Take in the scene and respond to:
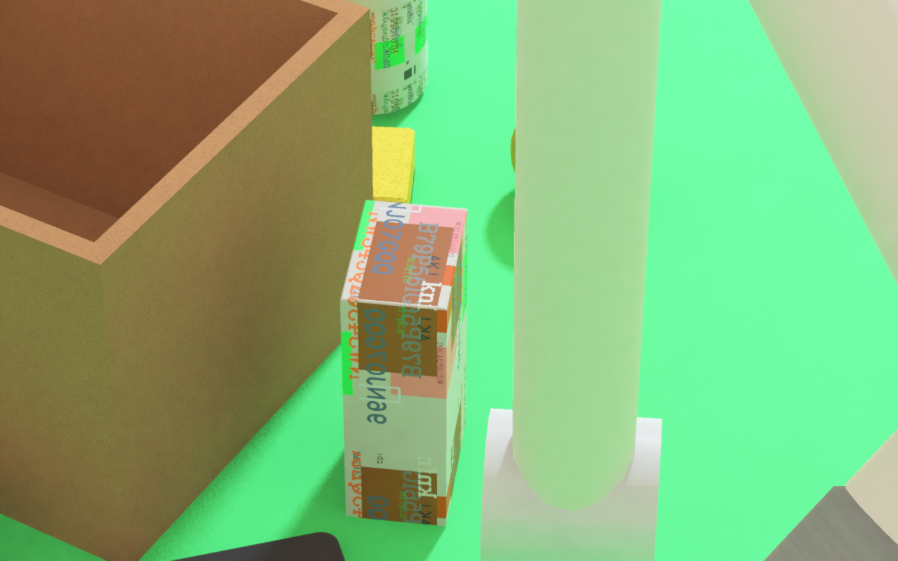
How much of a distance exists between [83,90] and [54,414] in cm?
29.3

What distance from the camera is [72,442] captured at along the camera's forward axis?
1.605 m

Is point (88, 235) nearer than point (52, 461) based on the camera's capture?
No

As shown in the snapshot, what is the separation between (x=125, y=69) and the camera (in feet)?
5.884

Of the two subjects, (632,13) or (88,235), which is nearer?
(632,13)

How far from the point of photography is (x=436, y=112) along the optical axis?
6.456 ft

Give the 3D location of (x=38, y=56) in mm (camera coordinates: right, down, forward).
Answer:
(-251, -137, 1828)

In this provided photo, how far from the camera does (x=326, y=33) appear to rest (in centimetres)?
165.8

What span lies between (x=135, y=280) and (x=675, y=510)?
1.139 ft

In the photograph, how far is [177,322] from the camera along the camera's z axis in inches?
62.95

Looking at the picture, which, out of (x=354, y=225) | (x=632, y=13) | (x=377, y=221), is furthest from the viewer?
(x=354, y=225)

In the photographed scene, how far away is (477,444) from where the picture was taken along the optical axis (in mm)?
1725

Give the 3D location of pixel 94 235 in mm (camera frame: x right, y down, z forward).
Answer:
(-221, -28, 1864)

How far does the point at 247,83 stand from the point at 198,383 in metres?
0.199

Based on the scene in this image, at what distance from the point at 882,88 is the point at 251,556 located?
0.741 meters

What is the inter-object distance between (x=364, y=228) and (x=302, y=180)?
71mm

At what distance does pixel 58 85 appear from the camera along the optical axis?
183.4cm

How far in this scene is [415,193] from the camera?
190.3 cm

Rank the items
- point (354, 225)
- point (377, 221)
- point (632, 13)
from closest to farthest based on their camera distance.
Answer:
point (632, 13), point (377, 221), point (354, 225)

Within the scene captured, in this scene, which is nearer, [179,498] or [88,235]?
[179,498]

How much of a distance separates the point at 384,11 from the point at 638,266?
590 mm

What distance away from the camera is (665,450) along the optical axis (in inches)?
67.79

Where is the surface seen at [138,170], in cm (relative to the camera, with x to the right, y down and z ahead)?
(-19.1, -6.8, 184.1)
